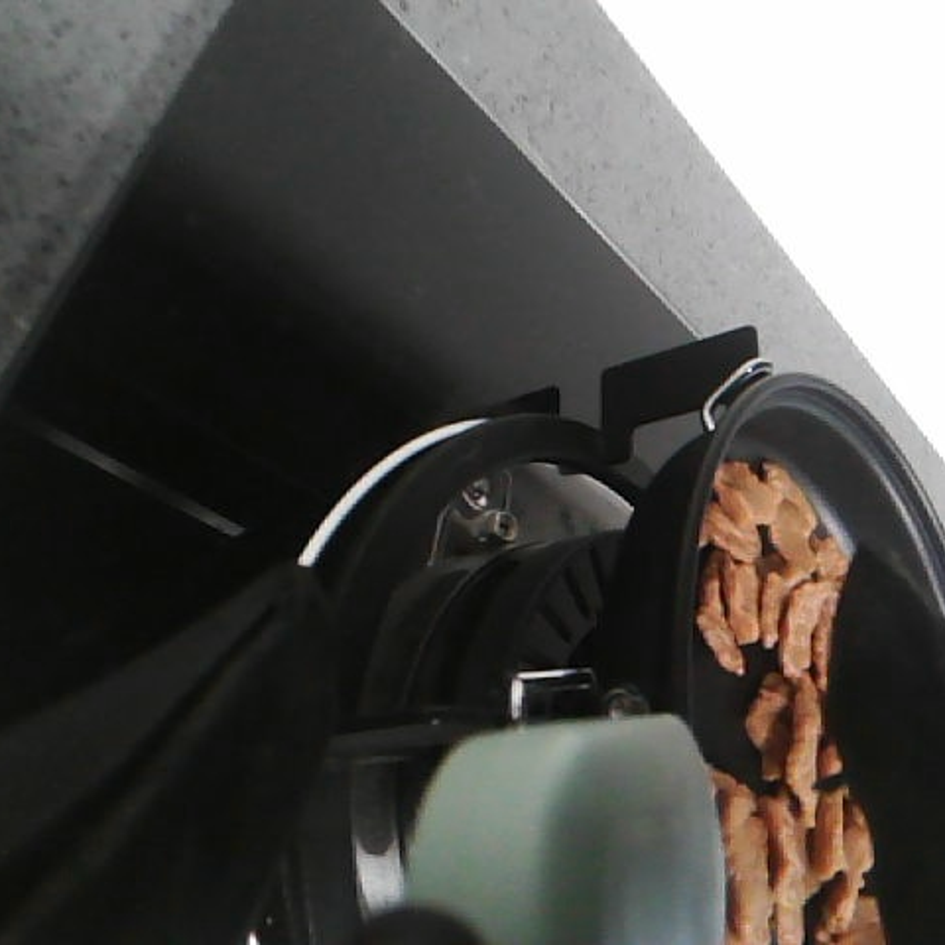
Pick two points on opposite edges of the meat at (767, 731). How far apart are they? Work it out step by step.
Physical size ≈ 2.2 cm
Edges: (767, 676), (767, 780)
Size in pixels = 780 − 676 = 104 px
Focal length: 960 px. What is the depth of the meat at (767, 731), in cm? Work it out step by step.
Depth = focal length × physical size ÷ size in pixels = 960 × 2.2 ÷ 104 = 20.3 cm
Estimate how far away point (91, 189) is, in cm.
18.9
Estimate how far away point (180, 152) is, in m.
0.21
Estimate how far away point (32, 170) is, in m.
0.18
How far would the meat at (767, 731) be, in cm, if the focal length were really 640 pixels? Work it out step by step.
Depth = focal length × physical size ÷ size in pixels = 640 × 2.2 ÷ 104 = 13.5 cm
